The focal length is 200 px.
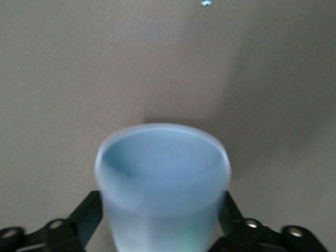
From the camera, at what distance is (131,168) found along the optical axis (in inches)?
6.03

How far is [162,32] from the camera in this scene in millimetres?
165

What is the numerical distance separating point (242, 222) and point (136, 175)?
0.079 m

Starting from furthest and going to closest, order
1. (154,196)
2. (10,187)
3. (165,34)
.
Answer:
(10,187) > (165,34) > (154,196)

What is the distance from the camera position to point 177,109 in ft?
0.572

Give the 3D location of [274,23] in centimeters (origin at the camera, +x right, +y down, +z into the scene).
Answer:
(8.6, -8.4, 16.3)

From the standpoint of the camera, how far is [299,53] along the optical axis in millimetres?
167

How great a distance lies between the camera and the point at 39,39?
16.6cm

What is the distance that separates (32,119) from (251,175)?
0.200 metres

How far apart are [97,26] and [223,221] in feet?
0.574

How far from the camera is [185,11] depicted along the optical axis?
0.533ft

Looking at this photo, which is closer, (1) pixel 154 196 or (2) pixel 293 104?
(1) pixel 154 196

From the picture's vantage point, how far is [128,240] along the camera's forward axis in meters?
0.130

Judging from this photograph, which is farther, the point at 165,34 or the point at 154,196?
the point at 165,34

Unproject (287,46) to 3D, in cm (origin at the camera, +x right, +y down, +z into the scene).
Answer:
(9.7, -6.6, 16.6)

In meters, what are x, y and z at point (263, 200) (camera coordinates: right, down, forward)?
(0.087, 0.068, 0.187)

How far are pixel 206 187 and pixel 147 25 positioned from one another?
137mm

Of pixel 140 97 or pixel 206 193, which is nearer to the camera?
pixel 206 193

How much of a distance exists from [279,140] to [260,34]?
0.091 m

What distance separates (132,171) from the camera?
0.153m

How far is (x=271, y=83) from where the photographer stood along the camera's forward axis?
0.171 metres

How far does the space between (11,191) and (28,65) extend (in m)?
0.116

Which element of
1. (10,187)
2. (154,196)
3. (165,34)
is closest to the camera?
(154,196)
